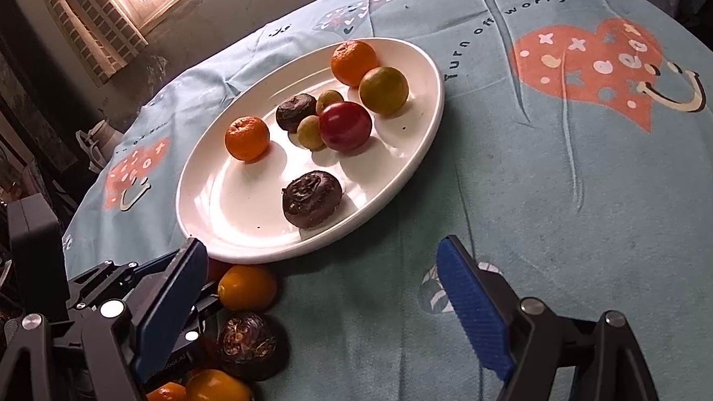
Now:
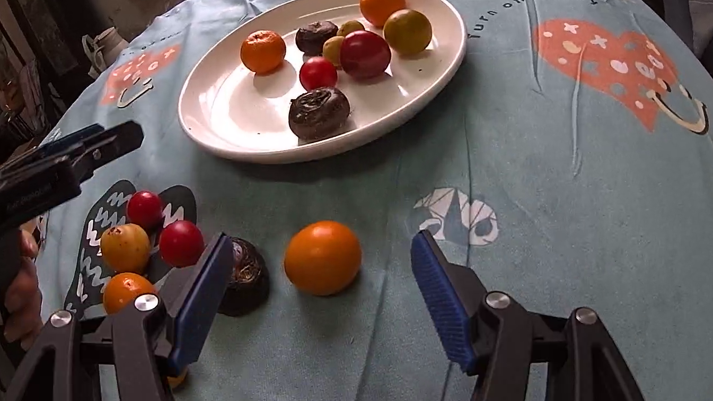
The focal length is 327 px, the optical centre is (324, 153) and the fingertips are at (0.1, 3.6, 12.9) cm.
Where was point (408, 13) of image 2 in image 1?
[380, 71]
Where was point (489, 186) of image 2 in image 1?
[492, 245]
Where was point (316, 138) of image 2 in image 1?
[313, 226]
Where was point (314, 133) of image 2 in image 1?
[310, 222]
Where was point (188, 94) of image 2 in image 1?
[183, 198]
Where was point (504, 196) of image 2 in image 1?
[508, 253]
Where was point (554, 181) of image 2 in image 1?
[558, 221]
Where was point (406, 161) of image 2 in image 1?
[406, 233]
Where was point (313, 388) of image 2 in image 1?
out of view
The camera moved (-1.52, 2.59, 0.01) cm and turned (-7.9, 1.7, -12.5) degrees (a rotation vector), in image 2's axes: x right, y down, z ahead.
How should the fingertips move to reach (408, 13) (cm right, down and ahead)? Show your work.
Same point in image 1: (380, 71)
Lens distortion: too large to triangulate
Depth ≈ 23.7 cm
Right of the camera ≈ 6.7 cm
Down from the camera ≈ -11.1 cm
Offset = (right, down, depth) - fingertips = (6.7, -11.1, 23.7) - (0.1, 3.6, 12.9) = (6.6, -14.7, 10.8) cm
If I closed now, would that point be between the fingertips? no
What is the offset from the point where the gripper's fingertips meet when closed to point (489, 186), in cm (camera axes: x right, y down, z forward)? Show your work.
Same point in image 1: (492, 245)
Lens distortion: too large to triangulate
Depth ≈ 15.6 cm
Right of the camera ≈ 8.7 cm
Down from the camera ≈ 1.7 cm
Offset = (right, down, depth) - fingertips = (8.7, 1.7, 15.6) - (0.1, 3.6, 12.9) = (8.6, -1.9, 2.7) cm
If I closed now, would that point be between the fingertips? no
